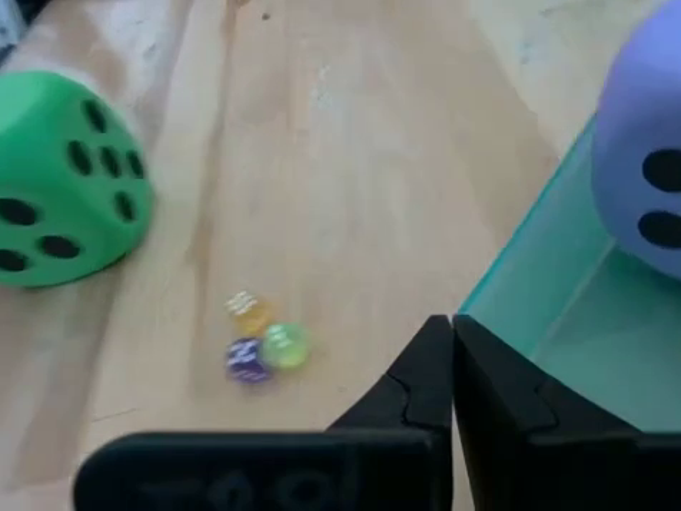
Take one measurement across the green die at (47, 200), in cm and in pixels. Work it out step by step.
True size ≈ 10.5 cm
Endpoints: (47, 72), (47, 286)
Apparent size = 286 - 72 = 214 px
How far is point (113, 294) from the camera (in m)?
0.229
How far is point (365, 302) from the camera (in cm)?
19.9
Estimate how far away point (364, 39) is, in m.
0.338
